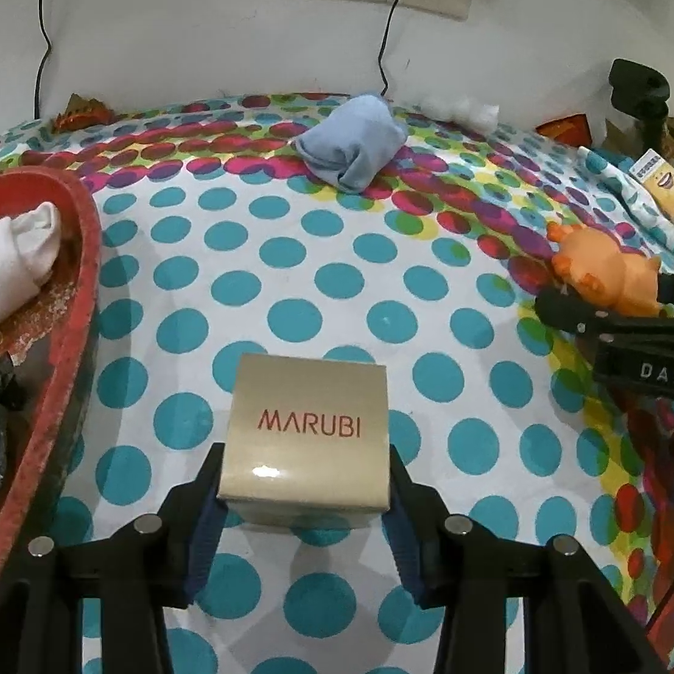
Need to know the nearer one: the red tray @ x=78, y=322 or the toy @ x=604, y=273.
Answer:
The red tray is the nearer one.
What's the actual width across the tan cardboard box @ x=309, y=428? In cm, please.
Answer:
4.1 cm
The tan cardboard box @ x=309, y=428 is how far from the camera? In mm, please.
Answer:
It's 92 mm away.
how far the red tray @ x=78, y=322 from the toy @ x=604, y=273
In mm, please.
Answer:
Somewhere around 249 mm.
